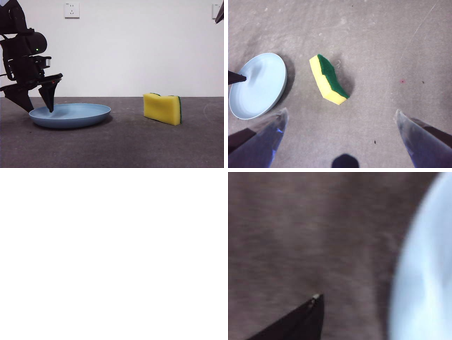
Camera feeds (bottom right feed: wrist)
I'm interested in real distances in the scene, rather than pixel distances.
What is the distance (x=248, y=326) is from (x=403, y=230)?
83mm

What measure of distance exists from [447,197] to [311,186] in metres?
0.063

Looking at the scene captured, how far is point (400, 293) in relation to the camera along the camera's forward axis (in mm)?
150

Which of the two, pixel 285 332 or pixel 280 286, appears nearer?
pixel 285 332

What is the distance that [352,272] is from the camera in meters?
0.157

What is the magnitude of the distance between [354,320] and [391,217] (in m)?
0.053

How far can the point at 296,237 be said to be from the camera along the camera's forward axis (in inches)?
6.08

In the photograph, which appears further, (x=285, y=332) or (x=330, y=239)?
(x=330, y=239)

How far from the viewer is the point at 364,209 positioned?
0.154 metres

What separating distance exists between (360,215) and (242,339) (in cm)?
7.7

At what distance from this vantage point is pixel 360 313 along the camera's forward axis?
15.9 centimetres

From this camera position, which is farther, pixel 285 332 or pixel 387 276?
pixel 387 276

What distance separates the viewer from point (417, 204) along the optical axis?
0.155m

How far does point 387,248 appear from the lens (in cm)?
15.6

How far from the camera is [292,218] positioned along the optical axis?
0.504 ft

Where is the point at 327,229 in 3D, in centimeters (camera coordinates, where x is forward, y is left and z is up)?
(15.4, 0.6, 1.3)

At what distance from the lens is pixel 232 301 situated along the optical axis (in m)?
0.156

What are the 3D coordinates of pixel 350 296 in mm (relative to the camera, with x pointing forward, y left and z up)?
(158, -5, -19)

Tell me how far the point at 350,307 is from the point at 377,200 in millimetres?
53

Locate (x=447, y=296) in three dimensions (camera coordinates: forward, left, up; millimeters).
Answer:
(151, -51, -20)

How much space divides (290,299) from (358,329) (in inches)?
1.38
